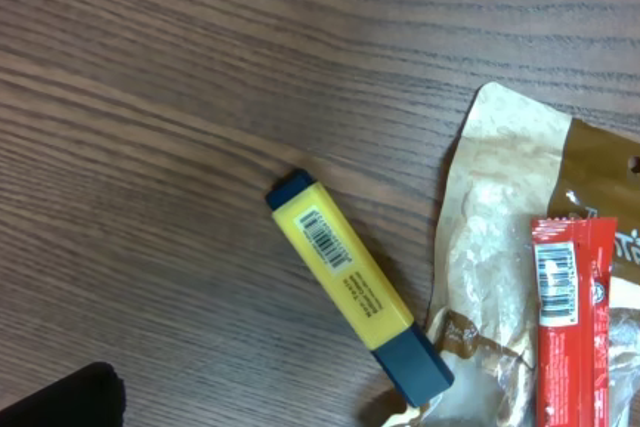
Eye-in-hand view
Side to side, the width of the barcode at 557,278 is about 15 mm.
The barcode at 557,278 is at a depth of 187 mm.
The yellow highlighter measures 25 mm across.
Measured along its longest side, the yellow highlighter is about 117 mm.
